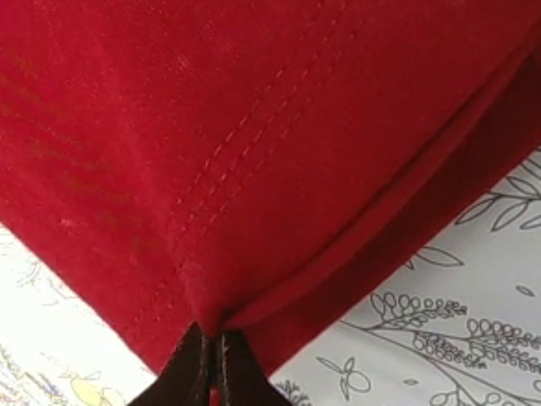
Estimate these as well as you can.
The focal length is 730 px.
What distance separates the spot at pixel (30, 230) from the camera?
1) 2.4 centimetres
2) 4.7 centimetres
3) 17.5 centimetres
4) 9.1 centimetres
3)
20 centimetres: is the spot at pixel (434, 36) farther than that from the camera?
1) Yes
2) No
2)
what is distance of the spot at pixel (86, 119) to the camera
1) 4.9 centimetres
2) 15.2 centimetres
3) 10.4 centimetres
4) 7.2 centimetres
2)
